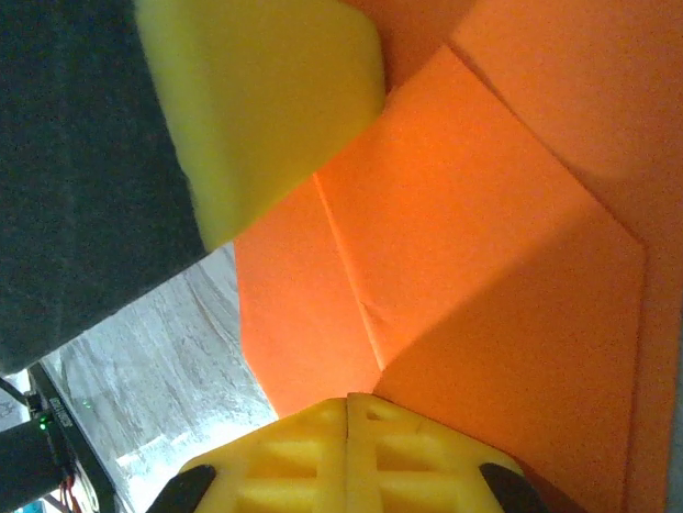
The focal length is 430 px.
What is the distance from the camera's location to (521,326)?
6.5cm

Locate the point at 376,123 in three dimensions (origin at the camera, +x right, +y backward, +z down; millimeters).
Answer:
(6, -76, -24)

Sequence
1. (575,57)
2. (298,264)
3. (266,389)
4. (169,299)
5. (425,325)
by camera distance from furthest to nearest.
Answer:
(169,299) → (266,389) → (298,264) → (425,325) → (575,57)

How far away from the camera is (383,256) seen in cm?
8.1

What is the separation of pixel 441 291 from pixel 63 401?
1.350 feet

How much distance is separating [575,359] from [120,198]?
0.063 metres

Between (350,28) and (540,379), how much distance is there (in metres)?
0.059

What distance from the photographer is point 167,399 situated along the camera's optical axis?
0.180 m

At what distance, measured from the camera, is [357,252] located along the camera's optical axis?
0.280 feet

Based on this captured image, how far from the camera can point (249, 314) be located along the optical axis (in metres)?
0.119

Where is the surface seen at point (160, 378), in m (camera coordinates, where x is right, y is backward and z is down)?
(-0.077, -0.181, 0.052)

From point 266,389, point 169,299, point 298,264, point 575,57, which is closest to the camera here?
point 575,57

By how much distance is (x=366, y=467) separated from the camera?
6.3cm

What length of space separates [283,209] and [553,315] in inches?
2.40

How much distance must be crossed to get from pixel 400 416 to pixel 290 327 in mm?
38

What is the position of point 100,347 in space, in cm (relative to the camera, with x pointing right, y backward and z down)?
(-13.7, -24.2, 5.2)

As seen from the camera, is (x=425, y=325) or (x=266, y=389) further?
(x=266, y=389)

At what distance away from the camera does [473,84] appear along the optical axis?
0.203ft

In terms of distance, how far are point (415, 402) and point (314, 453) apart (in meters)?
0.022

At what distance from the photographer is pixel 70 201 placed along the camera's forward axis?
49mm

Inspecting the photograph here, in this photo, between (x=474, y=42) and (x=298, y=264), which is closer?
(x=474, y=42)

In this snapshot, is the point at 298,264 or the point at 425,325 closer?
the point at 425,325

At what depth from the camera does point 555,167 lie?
0.057 metres
